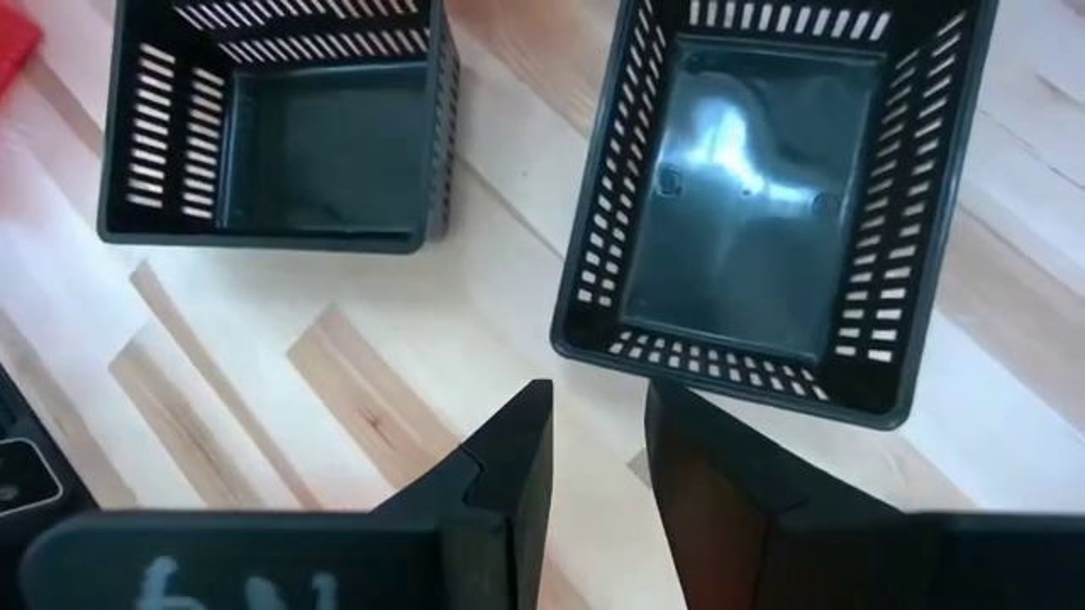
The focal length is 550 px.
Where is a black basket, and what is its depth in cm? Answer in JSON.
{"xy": [785, 119], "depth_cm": 22.4}
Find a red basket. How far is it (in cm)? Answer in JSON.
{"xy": [12, 39], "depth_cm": 31.6}
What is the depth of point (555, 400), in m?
0.243
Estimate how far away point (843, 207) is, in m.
0.217
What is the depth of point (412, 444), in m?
0.258
